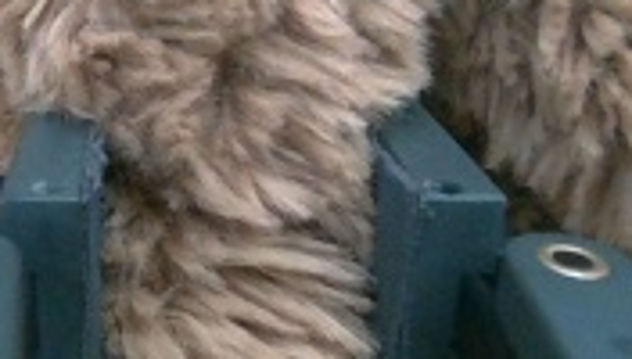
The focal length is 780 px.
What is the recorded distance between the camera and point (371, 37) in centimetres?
8.2

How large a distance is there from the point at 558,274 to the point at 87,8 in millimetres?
50

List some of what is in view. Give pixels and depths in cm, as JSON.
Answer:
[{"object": "teddy bear", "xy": [217, 105], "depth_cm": 8.0}]

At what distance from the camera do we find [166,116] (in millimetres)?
78

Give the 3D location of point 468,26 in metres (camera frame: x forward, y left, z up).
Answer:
(0.087, -0.016, 0.016)

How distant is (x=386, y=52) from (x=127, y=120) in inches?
1.08

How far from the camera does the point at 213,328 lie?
0.263ft

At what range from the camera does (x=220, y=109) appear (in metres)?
0.080

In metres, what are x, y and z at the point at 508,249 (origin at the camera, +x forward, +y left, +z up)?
(0.076, -0.017, -0.006)

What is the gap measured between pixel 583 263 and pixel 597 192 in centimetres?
1.5

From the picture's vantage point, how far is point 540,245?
7.7 cm

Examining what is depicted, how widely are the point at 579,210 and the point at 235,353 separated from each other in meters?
0.040

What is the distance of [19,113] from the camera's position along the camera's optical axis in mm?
83

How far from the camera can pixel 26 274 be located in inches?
2.75

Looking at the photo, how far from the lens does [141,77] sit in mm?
77
